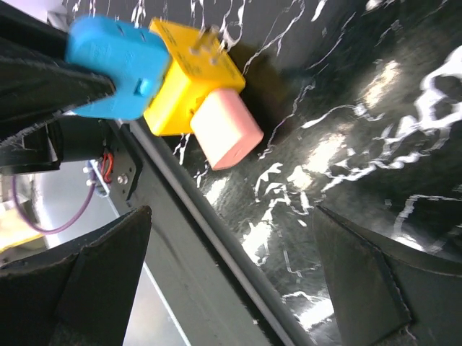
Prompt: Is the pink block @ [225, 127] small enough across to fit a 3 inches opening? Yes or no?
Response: yes

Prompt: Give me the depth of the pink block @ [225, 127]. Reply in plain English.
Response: The camera sees the pink block @ [225, 127] at a depth of 7.5 inches.

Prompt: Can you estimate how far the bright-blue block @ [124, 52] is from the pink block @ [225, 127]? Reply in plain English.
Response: The estimated distance from the bright-blue block @ [124, 52] to the pink block @ [225, 127] is 2.9 inches.

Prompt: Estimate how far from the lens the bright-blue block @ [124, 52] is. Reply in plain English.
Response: From where the picture was taken, the bright-blue block @ [124, 52] is about 6.1 inches away.

